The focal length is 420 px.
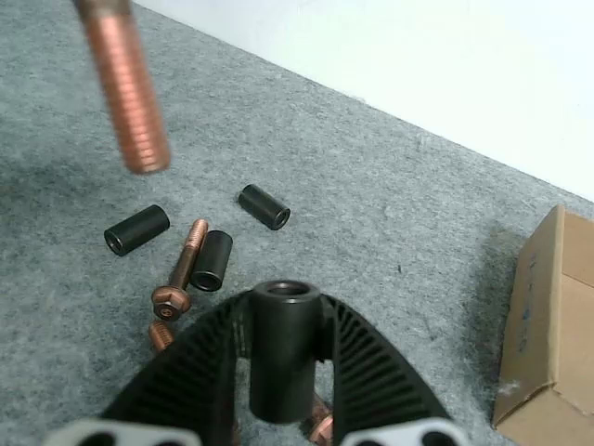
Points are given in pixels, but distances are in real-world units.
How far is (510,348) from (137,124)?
0.233 metres

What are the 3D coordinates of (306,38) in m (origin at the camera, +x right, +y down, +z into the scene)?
(-0.002, -0.203, 0.461)

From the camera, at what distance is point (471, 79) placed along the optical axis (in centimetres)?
40.6

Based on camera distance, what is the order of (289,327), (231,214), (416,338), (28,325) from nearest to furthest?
(289,327)
(28,325)
(416,338)
(231,214)

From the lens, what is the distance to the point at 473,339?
0.828 feet

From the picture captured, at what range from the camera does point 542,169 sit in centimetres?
41.5

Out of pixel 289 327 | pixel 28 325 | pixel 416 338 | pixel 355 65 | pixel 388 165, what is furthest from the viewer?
pixel 355 65

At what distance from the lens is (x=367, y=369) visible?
3.67 inches

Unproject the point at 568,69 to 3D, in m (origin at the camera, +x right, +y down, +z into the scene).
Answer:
(0.228, -0.135, 0.366)

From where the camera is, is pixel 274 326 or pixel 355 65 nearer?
pixel 274 326

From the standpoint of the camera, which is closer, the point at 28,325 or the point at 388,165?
the point at 28,325

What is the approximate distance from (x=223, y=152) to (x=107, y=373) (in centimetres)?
19.6

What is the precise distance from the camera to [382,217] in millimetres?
322

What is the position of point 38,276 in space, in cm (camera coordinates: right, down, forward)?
(-14.4, 2.8, 22.4)

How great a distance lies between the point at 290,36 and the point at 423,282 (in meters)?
0.327

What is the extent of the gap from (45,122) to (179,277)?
0.636ft

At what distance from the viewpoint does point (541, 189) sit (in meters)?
0.402

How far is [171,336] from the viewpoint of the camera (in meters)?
0.211

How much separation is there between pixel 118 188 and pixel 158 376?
0.232 metres

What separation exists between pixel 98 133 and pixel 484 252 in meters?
0.309

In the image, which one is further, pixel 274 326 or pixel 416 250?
pixel 416 250

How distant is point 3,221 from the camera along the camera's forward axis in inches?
9.67

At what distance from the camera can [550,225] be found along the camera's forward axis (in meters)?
0.276
